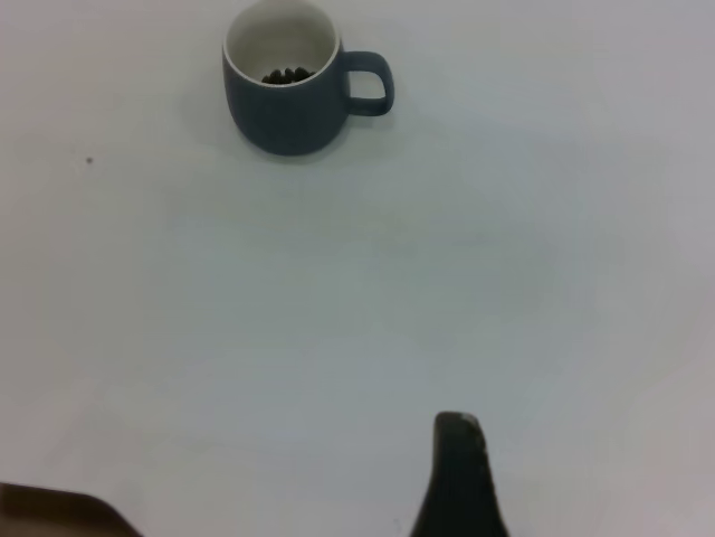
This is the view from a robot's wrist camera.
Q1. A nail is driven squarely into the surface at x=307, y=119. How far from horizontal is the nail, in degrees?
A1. 2°

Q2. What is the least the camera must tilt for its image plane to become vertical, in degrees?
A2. 67°

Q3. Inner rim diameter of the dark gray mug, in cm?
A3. 7.3 centimeters

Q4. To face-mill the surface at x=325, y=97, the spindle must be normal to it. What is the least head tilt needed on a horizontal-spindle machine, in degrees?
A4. 3°

